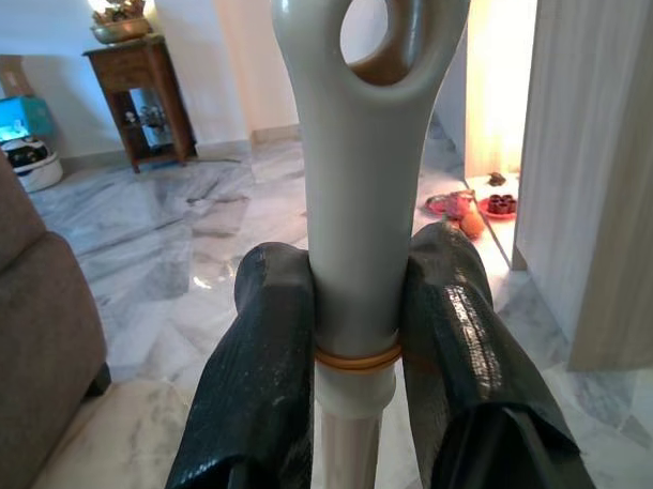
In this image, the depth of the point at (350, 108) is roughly six centimetres.
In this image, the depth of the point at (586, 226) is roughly eighty-two centimetres.
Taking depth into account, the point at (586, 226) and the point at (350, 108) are ninety centimetres apart.
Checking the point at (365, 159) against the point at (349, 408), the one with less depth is the point at (365, 159).
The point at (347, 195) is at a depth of seven centimetres.
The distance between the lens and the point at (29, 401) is eighty-five centimetres.
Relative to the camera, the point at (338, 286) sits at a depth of eight centimetres.
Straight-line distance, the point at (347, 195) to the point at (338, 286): two centimetres.
